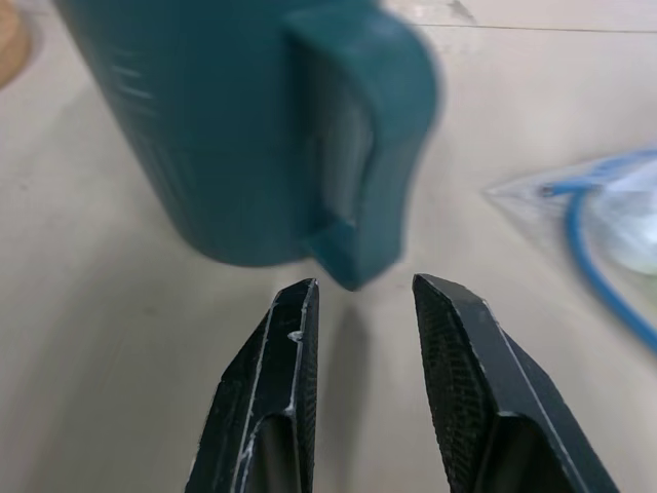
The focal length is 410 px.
### Not the pixel distance, the real one: how far is the point at (649, 301) from the point at (260, 66)?
Around 12.9 centimetres

### Compute the depth of the point at (260, 66) in camera coordinates.
Around 7.6 centimetres

### How far away from the viewer does the point at (550, 187) sit?
Around 14.7 centimetres

